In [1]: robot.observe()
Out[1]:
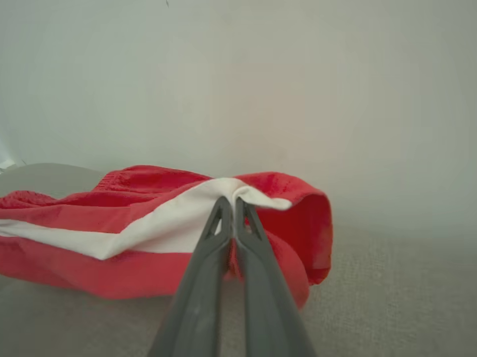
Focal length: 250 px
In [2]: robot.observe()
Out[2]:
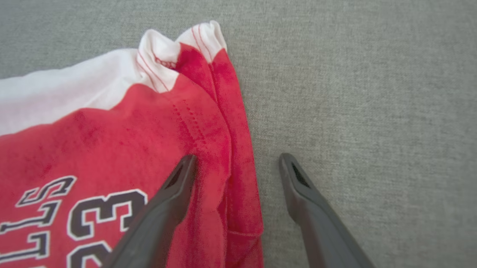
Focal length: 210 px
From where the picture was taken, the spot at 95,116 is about 11.0 cm away.
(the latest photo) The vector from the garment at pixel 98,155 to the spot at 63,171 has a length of 2.0 cm.
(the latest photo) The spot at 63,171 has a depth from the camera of 10.4 cm.
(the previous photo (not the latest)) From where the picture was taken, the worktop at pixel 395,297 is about 18.9 cm away.
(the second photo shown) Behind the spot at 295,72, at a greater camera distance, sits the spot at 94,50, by 3.3 cm.
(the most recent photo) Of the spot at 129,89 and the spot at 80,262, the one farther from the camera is the spot at 129,89.
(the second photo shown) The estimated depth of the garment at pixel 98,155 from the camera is 10.5 cm.
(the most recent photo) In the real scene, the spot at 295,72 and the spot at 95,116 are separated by 10.7 cm, point to point.
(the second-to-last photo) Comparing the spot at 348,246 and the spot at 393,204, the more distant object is the spot at 393,204.
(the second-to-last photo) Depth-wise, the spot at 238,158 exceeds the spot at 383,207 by 8.2 cm.
